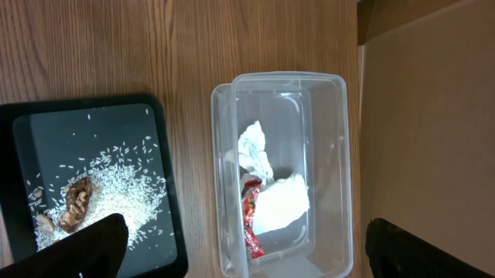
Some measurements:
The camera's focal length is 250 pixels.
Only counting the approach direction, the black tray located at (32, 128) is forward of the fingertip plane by twenty-one centimetres.
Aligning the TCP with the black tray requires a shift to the left.
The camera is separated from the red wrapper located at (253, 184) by thirty-eight centimetres.
